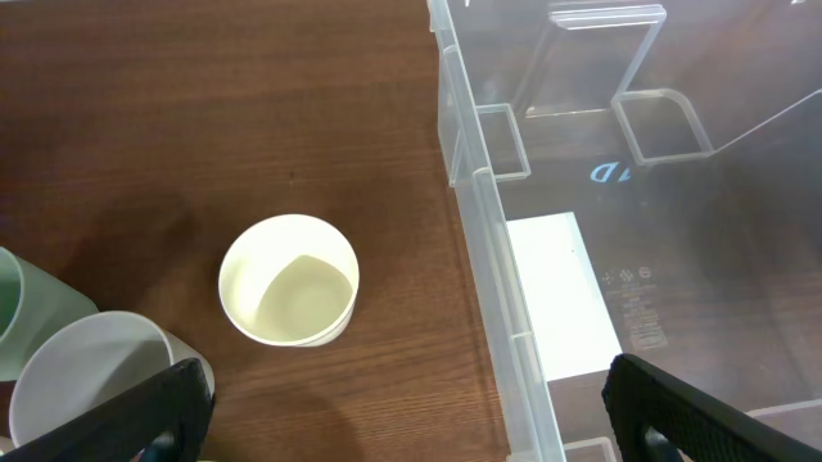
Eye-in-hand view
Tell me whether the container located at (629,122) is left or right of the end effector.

right

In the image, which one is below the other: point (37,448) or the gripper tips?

point (37,448)

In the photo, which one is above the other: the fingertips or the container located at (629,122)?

the container located at (629,122)

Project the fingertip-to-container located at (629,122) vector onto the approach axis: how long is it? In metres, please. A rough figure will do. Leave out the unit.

0.32

